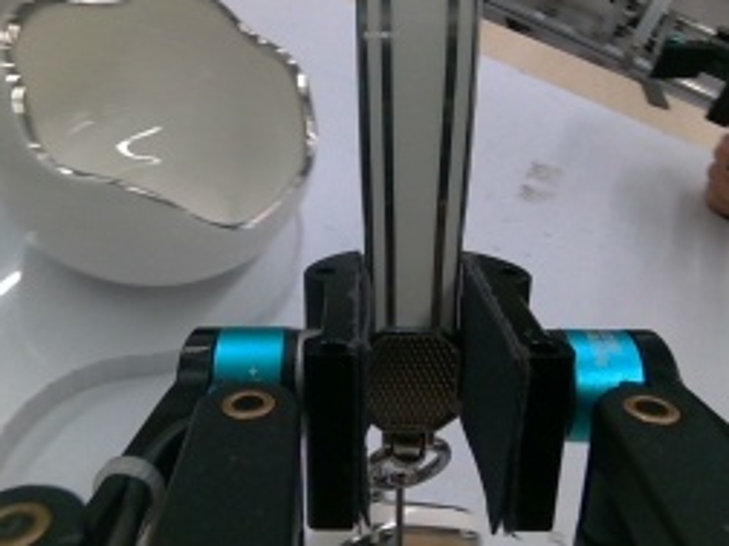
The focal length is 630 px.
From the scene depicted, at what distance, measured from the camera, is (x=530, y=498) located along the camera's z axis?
75 millimetres

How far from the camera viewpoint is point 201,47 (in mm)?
284

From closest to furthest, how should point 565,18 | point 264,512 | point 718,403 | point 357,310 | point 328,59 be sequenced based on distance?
point 264,512 < point 357,310 < point 718,403 < point 328,59 < point 565,18

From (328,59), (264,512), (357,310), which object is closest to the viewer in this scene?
(264,512)

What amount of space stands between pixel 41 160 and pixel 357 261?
154 mm

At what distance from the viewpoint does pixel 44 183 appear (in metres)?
0.205

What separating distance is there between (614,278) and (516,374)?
335mm

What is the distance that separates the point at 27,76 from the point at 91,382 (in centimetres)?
11.9

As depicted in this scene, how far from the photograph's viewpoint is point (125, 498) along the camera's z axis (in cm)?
6.3

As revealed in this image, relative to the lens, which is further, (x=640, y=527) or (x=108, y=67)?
(x=108, y=67)

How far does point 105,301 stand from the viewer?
264 mm

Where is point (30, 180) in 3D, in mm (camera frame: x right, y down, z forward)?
(-112, -31, 207)

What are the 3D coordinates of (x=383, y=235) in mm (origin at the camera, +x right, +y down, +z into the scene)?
(2, -5, 85)

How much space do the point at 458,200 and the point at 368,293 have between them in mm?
18

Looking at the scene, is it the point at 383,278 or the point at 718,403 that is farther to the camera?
the point at 718,403

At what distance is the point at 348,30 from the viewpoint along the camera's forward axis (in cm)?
49.9

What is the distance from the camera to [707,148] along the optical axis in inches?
21.19

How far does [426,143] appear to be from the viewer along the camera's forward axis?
0.081 m

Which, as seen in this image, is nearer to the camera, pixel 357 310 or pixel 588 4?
pixel 357 310

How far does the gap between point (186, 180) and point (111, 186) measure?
90mm

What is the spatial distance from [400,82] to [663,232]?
39.5cm

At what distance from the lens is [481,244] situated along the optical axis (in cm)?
36.8

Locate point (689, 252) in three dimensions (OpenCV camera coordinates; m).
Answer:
(0.212, -0.013, 0.414)
